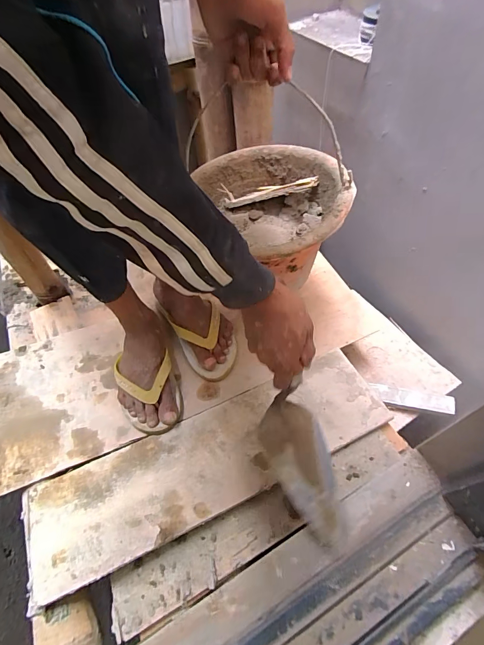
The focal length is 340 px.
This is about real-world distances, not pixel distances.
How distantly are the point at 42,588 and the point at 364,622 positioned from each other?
0.397m

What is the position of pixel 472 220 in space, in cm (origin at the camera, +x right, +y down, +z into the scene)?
(35.8, -15.9, 52.4)

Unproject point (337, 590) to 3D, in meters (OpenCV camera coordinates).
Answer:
(0.090, 0.254, 0.320)

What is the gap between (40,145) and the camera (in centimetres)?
19.6

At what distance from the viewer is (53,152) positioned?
0.657ft

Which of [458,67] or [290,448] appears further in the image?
[458,67]

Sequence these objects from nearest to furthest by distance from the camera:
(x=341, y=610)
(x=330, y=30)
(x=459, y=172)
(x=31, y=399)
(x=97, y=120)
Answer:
1. (x=97, y=120)
2. (x=341, y=610)
3. (x=459, y=172)
4. (x=31, y=399)
5. (x=330, y=30)

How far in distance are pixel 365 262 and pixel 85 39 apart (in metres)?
0.664

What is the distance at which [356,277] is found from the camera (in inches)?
31.03

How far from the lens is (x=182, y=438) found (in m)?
0.548

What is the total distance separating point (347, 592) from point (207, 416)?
12.14 inches

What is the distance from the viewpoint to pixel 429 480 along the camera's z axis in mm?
402

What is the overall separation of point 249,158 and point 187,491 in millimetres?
537

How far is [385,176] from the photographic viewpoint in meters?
0.639

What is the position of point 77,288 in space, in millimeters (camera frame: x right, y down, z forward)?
(-352, -72, 721)

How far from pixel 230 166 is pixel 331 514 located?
529 mm

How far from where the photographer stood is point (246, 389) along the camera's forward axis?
60.5 cm

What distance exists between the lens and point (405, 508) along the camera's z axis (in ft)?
1.269

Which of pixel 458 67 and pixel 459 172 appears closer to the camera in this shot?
pixel 458 67

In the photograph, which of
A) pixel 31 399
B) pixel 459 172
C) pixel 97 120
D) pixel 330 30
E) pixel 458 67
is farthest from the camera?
pixel 330 30

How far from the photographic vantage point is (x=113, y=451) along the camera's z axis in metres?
0.546

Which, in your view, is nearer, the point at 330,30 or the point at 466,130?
the point at 466,130

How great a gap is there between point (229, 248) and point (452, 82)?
455mm
